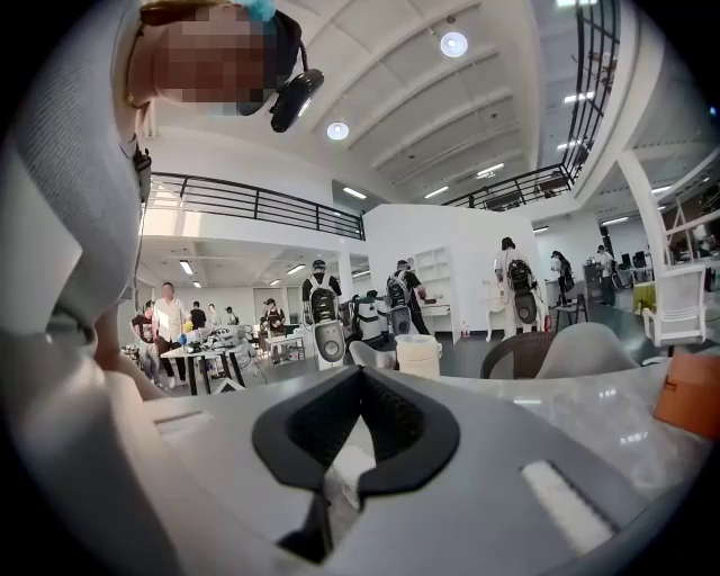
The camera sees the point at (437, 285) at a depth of 3.33 metres.
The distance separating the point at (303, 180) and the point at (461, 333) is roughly 5.22 metres.
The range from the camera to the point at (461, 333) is 3.05 metres.
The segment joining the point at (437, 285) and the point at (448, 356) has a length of 1.49 metres.
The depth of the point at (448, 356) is 2.32 metres.
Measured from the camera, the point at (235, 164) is 2.70 metres away.
